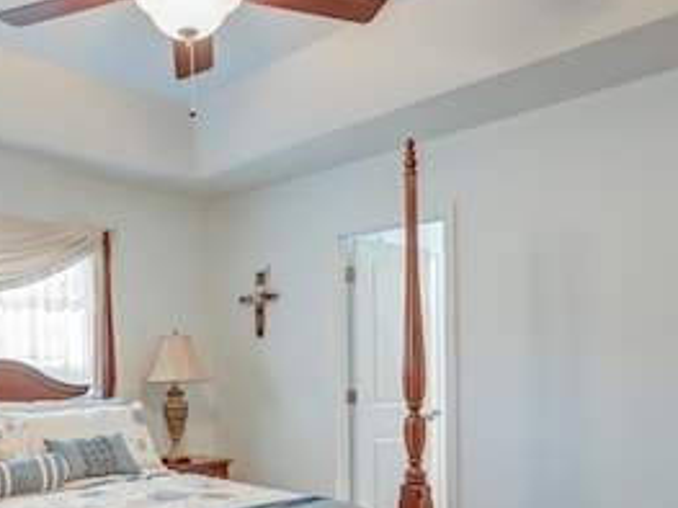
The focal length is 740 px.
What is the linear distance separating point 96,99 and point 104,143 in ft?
0.75

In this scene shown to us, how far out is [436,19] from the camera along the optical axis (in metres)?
3.39

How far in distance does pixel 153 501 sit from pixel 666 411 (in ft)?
6.94

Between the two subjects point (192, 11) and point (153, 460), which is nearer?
point (192, 11)

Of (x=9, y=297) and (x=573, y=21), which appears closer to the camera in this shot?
(x=573, y=21)

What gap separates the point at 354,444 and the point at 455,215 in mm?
1496

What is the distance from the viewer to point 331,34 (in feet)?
12.2

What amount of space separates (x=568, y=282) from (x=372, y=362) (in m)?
1.43

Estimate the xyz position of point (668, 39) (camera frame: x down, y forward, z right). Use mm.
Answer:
(-732, 3105, 1131)

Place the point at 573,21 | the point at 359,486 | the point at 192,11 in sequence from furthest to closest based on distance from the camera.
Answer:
the point at 359,486 > the point at 573,21 > the point at 192,11

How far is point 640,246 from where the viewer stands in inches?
135

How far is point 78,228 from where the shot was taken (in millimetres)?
4249

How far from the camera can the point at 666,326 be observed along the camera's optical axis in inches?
131

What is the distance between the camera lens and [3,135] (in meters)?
3.56

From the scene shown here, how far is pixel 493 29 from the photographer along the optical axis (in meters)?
3.25

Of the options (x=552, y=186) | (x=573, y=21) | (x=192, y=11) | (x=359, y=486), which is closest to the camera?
(x=192, y=11)

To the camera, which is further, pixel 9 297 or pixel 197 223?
pixel 197 223

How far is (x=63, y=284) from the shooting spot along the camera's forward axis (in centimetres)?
419

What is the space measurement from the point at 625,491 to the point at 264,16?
2579 mm

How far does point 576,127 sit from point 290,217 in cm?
173

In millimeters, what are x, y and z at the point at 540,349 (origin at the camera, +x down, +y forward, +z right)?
(463, 3628, 888)

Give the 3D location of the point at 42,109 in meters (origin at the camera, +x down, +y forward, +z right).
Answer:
(-0.74, 3.70, -1.53)

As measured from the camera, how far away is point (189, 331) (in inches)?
194
